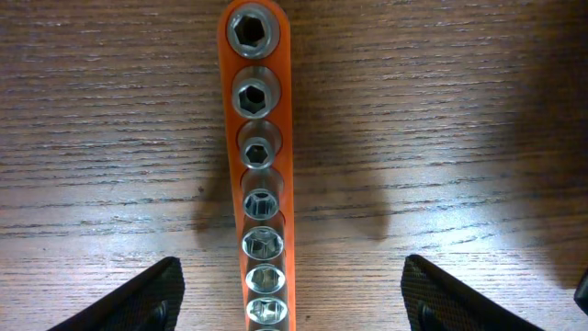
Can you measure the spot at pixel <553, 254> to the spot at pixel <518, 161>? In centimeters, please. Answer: Close to 4.6 cm.
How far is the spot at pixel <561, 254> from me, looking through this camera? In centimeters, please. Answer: The spot at pixel <561, 254> sits about 10.9 cm away.
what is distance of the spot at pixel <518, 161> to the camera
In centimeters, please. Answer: Somewhere near 9.2 cm.
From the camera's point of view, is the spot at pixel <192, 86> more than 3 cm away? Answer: yes
